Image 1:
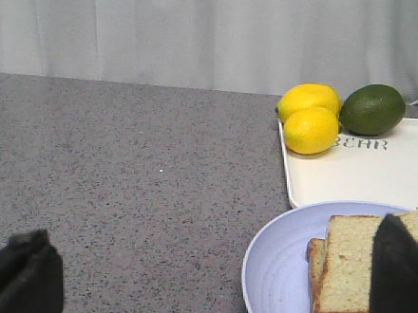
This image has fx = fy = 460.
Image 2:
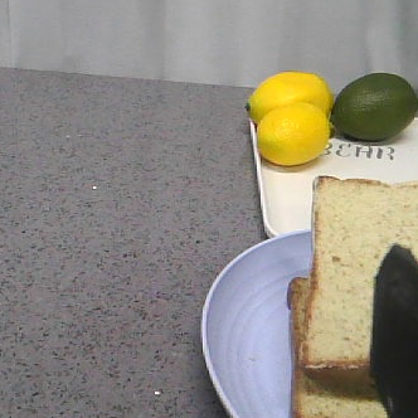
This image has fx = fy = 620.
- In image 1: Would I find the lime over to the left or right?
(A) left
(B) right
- B
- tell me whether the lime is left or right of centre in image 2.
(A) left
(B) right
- B
